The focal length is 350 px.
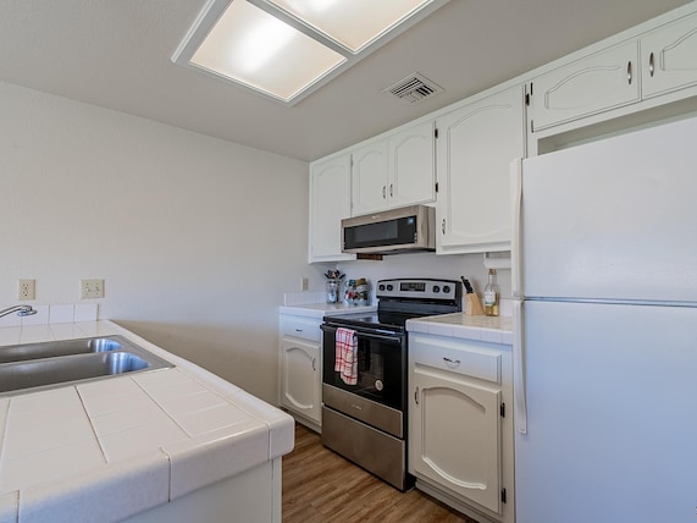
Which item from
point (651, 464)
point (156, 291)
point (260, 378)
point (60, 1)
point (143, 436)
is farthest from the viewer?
point (260, 378)

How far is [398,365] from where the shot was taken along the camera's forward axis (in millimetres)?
1848

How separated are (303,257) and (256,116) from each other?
1.20 m

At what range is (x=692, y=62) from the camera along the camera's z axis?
1.20 meters

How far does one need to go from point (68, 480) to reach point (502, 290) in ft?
6.61

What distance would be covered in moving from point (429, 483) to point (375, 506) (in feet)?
0.96

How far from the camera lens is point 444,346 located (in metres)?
1.68

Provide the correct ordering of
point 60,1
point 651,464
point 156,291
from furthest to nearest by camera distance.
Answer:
point 156,291 > point 60,1 > point 651,464

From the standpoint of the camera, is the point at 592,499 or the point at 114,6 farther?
the point at 114,6

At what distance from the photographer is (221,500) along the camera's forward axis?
57cm

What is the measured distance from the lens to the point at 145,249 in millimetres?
2229

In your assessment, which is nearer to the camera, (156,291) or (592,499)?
(592,499)

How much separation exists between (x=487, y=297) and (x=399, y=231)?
2.11 ft

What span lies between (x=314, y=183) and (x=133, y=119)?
4.30 ft

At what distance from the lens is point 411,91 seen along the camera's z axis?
1.81m

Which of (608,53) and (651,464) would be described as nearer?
(651,464)

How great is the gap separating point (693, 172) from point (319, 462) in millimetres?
2211

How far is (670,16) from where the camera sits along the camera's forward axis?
1238 millimetres

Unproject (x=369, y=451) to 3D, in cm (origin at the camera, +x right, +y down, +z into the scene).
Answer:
(12, 109, 200)

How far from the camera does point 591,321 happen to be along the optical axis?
109 cm

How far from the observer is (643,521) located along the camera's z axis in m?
0.99

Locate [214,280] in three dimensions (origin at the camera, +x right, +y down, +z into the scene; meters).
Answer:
(-0.94, 0.13, 2.49)

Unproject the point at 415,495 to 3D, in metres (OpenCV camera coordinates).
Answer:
(0.35, 1.22, 1.81)
